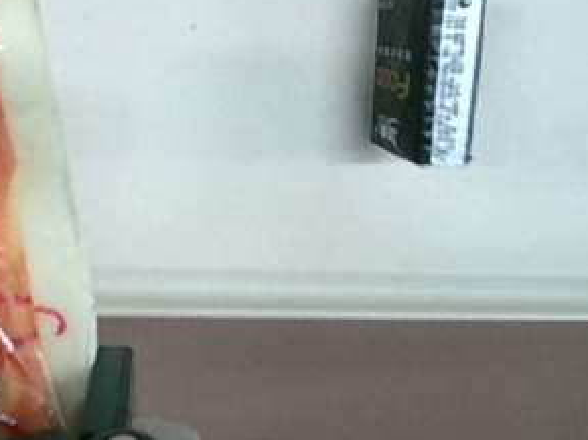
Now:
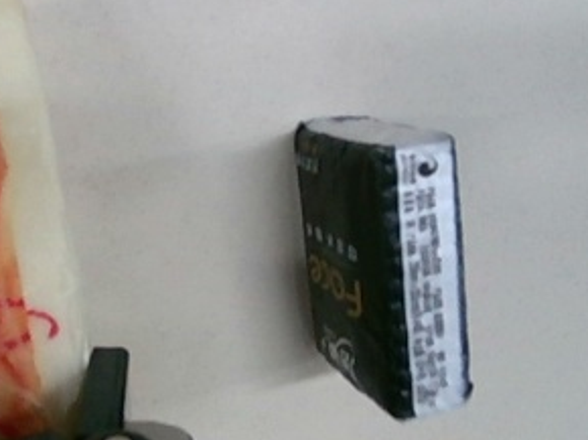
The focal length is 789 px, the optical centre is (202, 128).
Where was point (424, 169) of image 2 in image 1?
[463, 3]
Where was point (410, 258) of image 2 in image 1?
[444, 59]
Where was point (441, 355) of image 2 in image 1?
[454, 129]
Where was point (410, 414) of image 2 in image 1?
[427, 163]
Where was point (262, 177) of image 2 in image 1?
[354, 14]
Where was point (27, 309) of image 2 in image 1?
moved
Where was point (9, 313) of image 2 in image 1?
moved
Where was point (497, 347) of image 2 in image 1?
[498, 172]
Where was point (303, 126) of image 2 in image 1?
out of view
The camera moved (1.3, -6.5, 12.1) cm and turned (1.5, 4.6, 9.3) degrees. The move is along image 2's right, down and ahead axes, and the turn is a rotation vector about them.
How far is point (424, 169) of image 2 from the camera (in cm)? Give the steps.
Same point in image 1: (463, 3)
Lens distortion: small
Corrected for the turn = (463, 3) rotated by (-1.5, -4.6, -9.3) degrees = (373, -8)
Disparity in y = -8 - 169 = -177 px
Pixels from centre = -8 - 128 = -136 px
Depth = (focal length * move down - pixels from centre * move ahead) / disparity = (789 * (-6.5) - (-136) * 12.1) / (-177) = (-5128.5 - (-1645.6)) / (-177) = -3482.9 / (-177) = 19.7 cm
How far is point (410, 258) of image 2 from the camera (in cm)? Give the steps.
Same point in image 1: (444, 59)
Lens distortion: small
Corrected for the turn = (444, 59) rotated by (-1.5, -4.6, -9.3) degrees = (364, 49)
Disparity in y = 49 - 258 = -209 px
Pixels from centre = 49 - 128 = -79 px
Depth = (focal length * move down - pixels from centre * move ahead) / disparity = (789 * (-6.5) - (-79) * 12.1) / (-209) = (-5128.5 - (-955.9)) / (-209) = -4172.6 / (-209) = 20.0 cm
